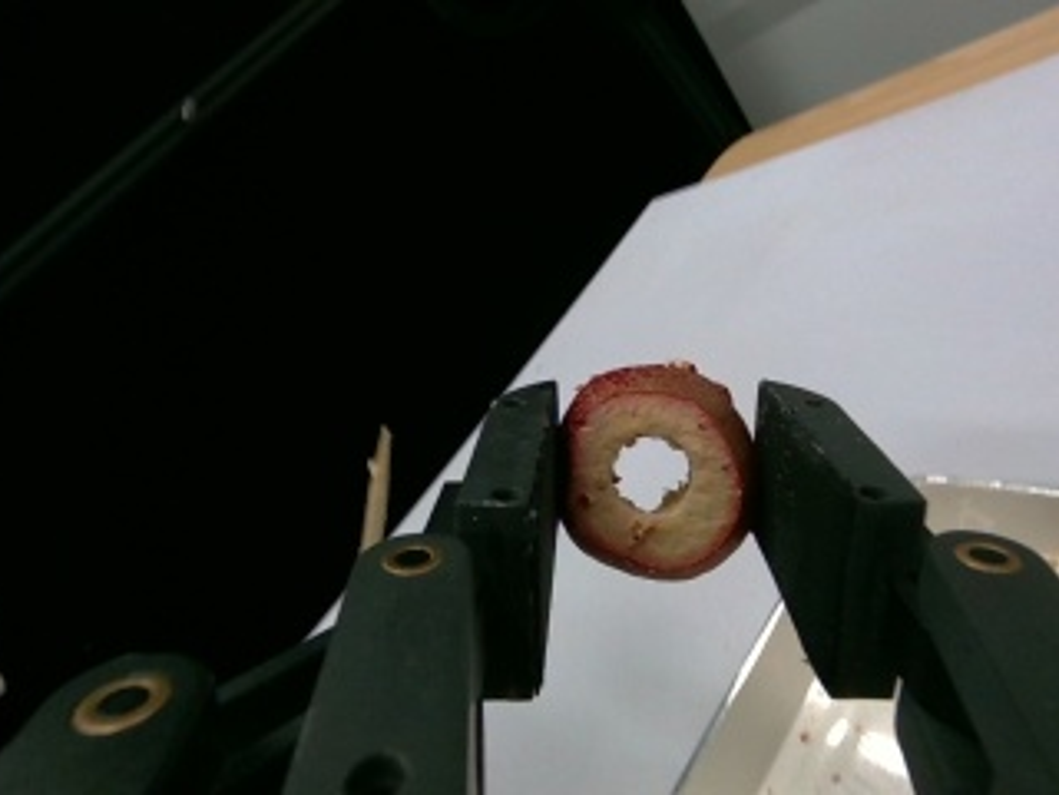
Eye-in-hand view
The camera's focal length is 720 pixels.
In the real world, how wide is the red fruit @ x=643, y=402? 2.3cm
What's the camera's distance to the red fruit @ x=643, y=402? 8.5cm
